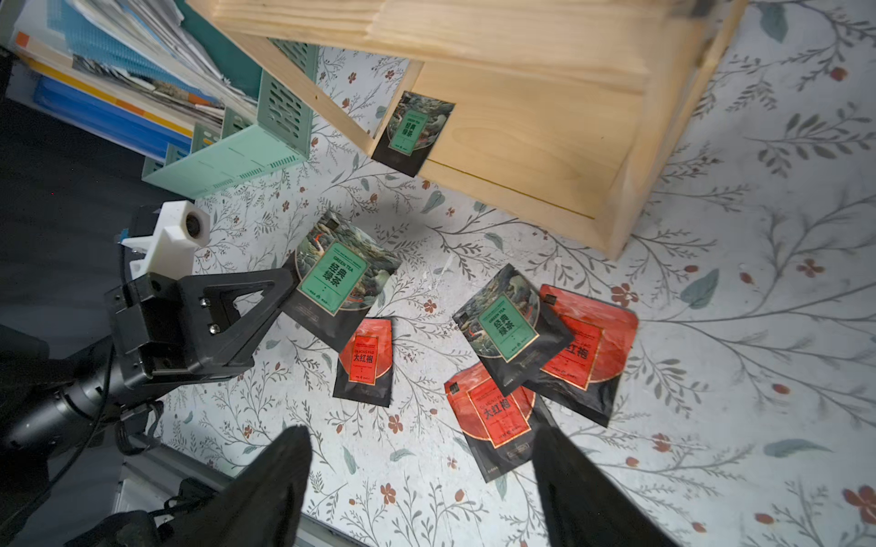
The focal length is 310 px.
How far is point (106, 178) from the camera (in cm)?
54.0
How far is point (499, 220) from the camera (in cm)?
32.2
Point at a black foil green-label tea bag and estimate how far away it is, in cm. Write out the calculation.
Pixel: (515, 333)
Edge pixels: (478, 292), (540, 367)
Span in the image = √((540 - 478)² + (367 - 292)²) = 97 px
True span ≈ 8.7 cm
Distance from the camera = focal length · true span / span in the image = 310 · 8.7 / 97 = 27.8 cm
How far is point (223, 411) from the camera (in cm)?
46.2
